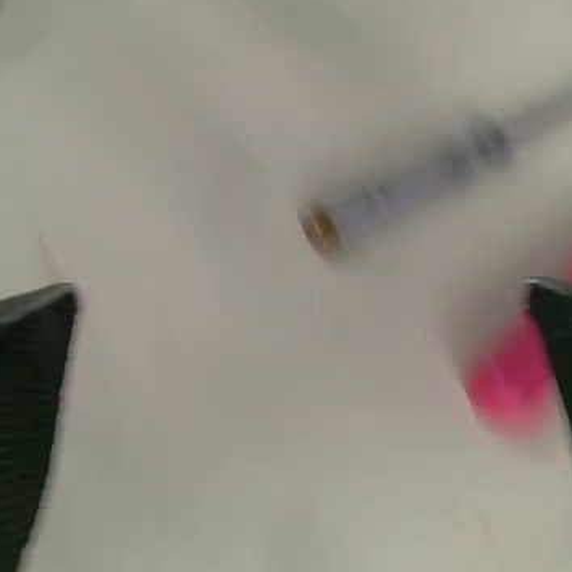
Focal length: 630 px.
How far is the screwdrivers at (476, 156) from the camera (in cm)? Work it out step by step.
Actual span ~ 1.7 cm
Opposite edges: (462, 129), (485, 173)
Apparent span = sqrt((485 - 462)**2 + (173 - 129)**2) = 50 px
Depth = focal length * actual span / apparent span = 630 * 1.7 / 50 = 21.4 cm
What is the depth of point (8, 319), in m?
0.075
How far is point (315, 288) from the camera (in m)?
0.189
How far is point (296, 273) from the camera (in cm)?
19.0
